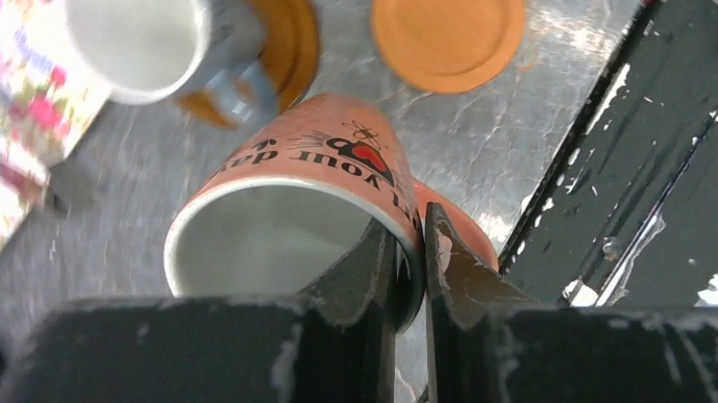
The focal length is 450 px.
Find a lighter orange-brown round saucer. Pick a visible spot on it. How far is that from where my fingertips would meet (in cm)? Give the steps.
Where the fingertips would meet: pixel (411, 210), depth ~ 14.9 cm
Lighter orange-brown round saucer: pixel (448, 22), depth ~ 26.5 cm
Ahead = object depth - fingertip depth = 26.5 - 14.9 = 11.6 cm
Right of the fingertips ~ 2.0 cm
Down from the fingertips ~ -9.6 cm
Straight-line distance = sqrt(ahead**2 + right**2 + down**2) = sqrt(11.6**2 + 2.0**2 + (-9.6)**2) = 15.2 cm
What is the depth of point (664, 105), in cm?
26.2
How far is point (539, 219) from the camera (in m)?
0.284
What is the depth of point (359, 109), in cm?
15.8
